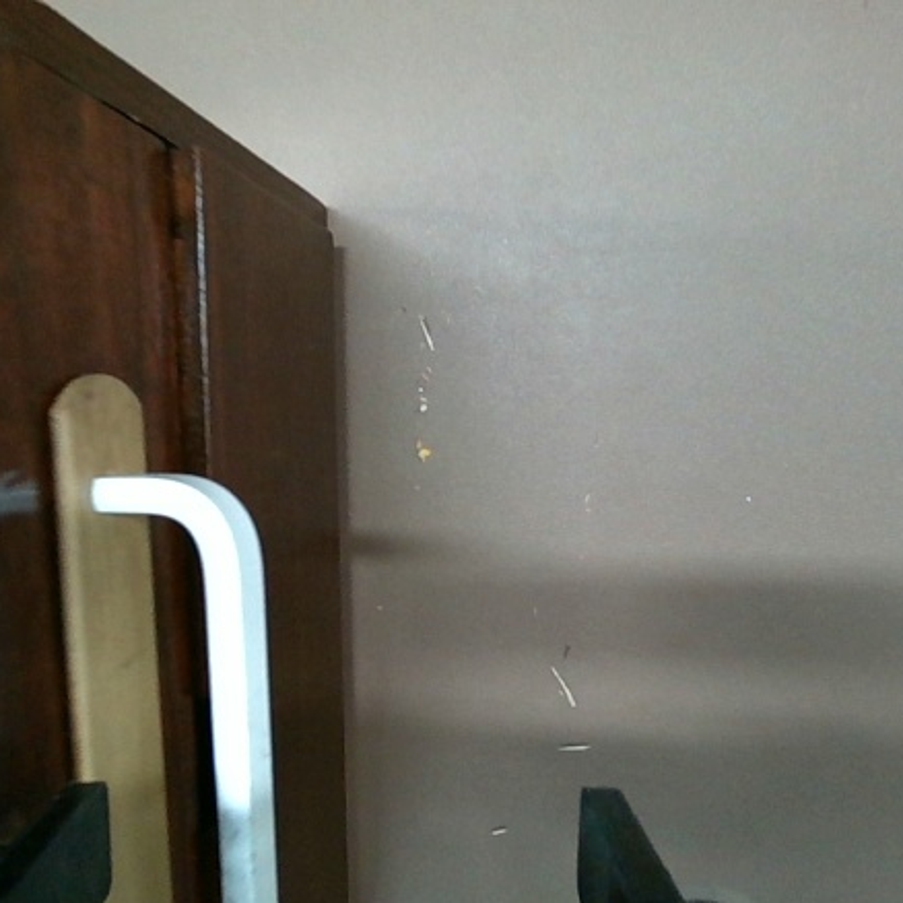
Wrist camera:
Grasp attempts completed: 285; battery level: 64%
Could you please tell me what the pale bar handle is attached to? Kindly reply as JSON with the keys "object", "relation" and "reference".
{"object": "pale bar handle", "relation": "on", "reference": "brass-coloured plate"}
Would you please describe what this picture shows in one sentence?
A pale bar handle on a brass-coloured plate is fixed to dark brown wood, beside a plain greyish surface with small scuffs, with dark gripper fingers at the bottom edge.
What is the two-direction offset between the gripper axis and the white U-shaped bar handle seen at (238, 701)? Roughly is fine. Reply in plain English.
2 cm to the left and 2 cm up in the end effector's frame.
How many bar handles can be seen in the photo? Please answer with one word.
One
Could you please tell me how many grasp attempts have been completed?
285 grasp attempts have been completed.
